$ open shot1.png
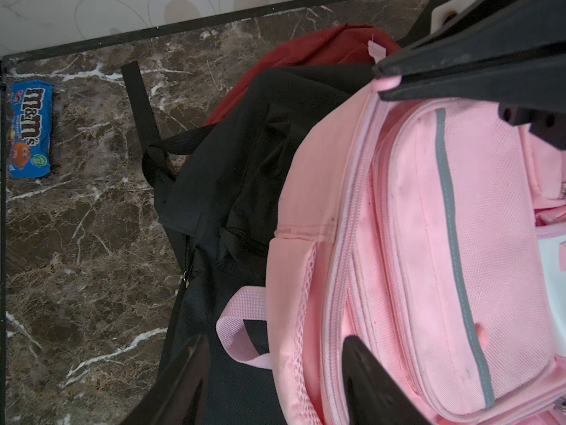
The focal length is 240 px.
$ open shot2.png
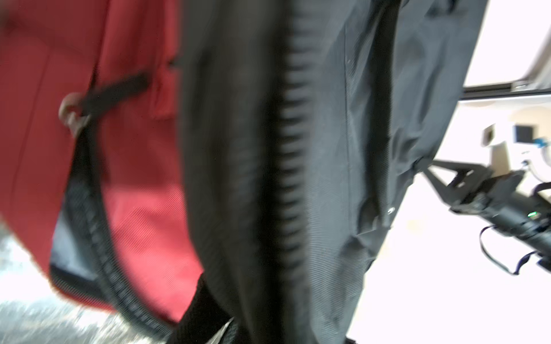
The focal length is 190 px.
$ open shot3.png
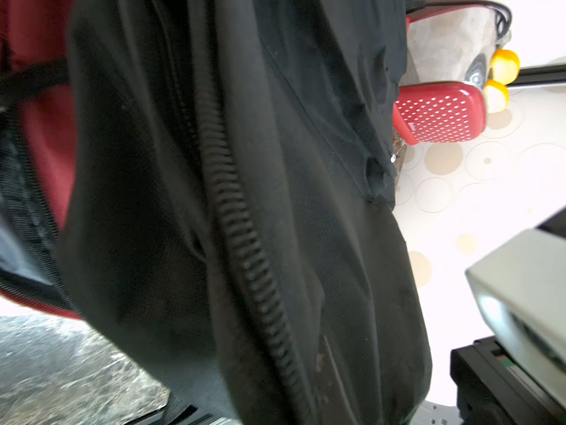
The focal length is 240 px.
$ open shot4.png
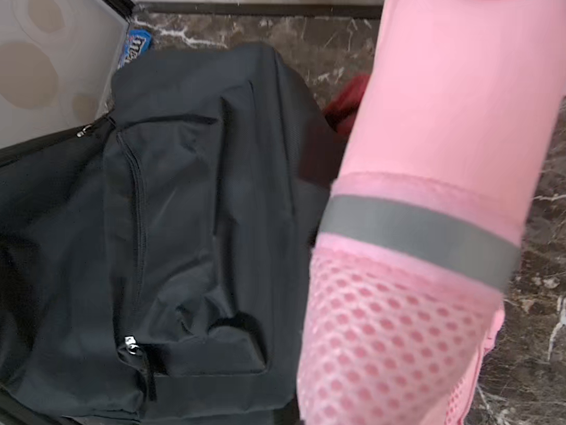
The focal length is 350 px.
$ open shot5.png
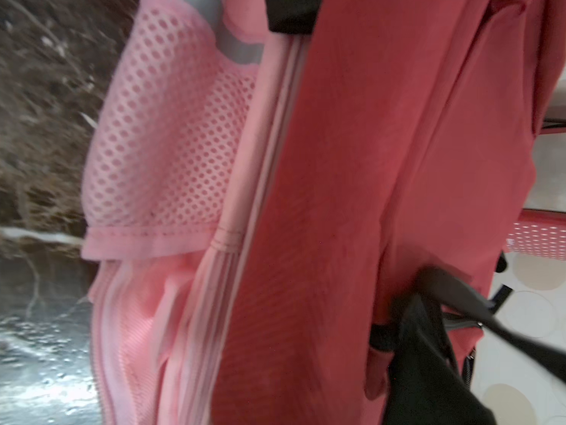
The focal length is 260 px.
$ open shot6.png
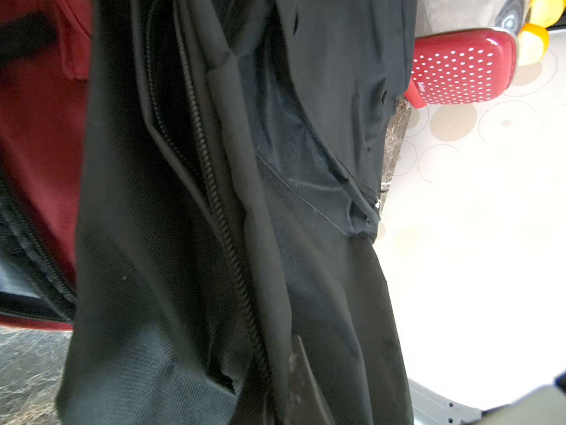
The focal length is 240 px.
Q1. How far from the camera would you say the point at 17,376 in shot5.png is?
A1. Roughly 11.3cm

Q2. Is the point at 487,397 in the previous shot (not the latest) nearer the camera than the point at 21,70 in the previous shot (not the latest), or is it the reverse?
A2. The point at 21,70 in the previous shot (not the latest)

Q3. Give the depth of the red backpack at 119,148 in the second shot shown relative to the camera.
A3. Roughly 12.1cm

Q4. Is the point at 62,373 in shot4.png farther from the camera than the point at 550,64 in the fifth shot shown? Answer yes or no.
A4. Yes

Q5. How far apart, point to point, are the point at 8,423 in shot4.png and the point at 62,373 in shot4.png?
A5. Roughly 47.0cm

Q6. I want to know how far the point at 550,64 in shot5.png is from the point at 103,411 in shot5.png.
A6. Roughly 30.1cm

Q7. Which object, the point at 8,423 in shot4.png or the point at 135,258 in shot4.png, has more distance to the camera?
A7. The point at 8,423 in shot4.png

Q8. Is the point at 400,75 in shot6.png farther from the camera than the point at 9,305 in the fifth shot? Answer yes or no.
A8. Yes

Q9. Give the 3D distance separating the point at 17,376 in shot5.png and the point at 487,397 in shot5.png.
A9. Roughly 87.9cm

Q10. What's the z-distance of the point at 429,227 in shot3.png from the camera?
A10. Roughly 71.0cm

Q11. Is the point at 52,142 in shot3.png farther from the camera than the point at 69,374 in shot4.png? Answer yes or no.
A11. No

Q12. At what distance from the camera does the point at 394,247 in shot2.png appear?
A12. Roughly 68.2cm

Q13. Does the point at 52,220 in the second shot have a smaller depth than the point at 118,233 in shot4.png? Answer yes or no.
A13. Yes

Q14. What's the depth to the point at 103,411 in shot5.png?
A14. Roughly 12.3cm

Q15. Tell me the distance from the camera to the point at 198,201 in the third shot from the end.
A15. Roughly 37.8cm

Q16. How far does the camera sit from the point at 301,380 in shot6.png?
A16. Roughly 6.9cm

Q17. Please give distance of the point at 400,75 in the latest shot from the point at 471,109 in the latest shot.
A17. Roughly 55.9cm

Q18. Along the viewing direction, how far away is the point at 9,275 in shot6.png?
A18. Roughly 10.8cm

